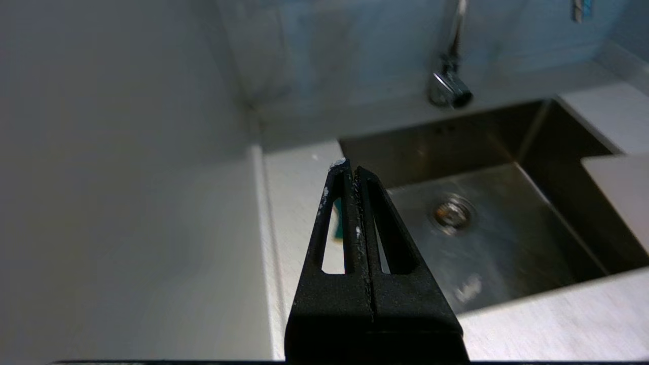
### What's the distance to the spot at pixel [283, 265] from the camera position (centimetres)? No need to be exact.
51

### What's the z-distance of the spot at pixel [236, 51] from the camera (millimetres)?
603

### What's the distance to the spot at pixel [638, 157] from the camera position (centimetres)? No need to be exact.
59

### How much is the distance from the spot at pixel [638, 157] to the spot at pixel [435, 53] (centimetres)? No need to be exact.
42

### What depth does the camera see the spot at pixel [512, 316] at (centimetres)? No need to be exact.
45

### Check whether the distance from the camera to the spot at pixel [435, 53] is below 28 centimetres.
Nope.

